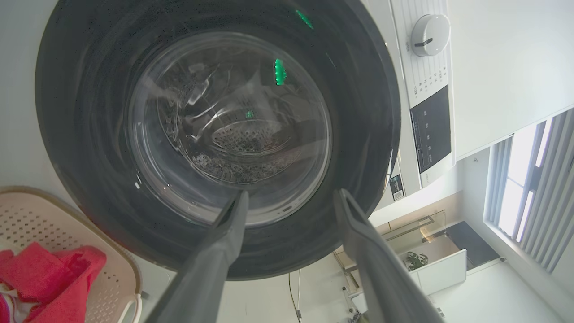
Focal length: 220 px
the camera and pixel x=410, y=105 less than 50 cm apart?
Yes.
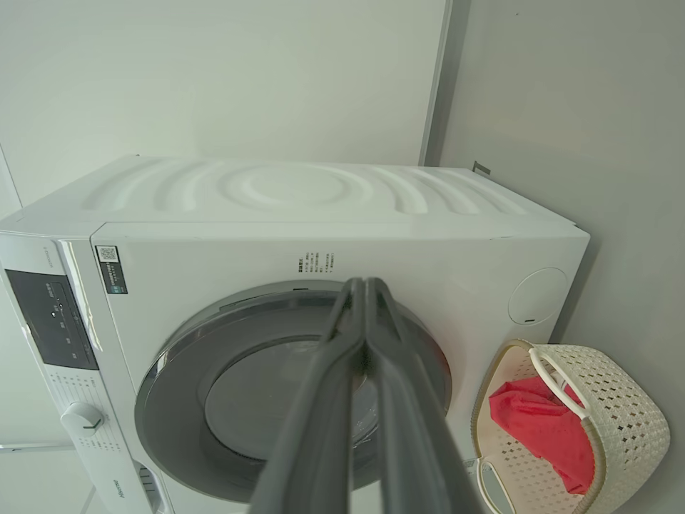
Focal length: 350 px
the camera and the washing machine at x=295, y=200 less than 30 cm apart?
No.
